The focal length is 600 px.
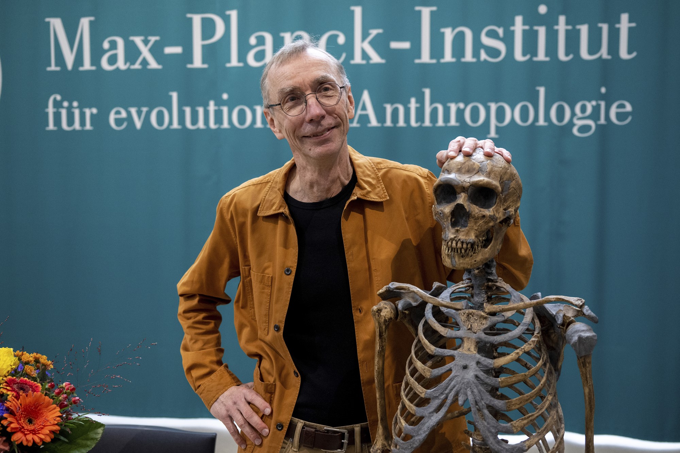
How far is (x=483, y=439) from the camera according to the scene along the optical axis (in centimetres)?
118

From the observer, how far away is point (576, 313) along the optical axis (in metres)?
1.21

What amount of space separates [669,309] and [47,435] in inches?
92.9

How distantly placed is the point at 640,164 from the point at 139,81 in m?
2.20

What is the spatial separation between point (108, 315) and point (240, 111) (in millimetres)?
1140

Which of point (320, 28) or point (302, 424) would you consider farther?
point (320, 28)

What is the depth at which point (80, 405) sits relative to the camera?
2.38 meters

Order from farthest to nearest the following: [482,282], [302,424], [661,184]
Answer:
[661,184] > [302,424] > [482,282]

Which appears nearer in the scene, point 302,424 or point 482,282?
point 482,282

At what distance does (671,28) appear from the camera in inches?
94.4

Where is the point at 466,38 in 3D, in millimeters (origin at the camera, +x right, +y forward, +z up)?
(531, 2502, 787)

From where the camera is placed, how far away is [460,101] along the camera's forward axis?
254 centimetres

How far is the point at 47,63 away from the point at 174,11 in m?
0.65

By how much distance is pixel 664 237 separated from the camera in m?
2.49

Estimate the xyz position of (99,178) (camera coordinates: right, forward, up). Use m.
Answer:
(-1.11, 2.77, 0.22)

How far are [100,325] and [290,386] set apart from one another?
1.52 metres

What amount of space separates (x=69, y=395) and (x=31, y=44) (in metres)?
1.98

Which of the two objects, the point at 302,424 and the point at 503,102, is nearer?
the point at 302,424

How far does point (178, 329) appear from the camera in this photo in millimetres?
2789

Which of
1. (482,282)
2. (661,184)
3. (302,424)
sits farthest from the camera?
(661,184)

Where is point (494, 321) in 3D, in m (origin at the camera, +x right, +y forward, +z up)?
(0.32, 1.24, -0.20)

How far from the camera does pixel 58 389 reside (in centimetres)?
135

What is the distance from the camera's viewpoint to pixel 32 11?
8.94 feet
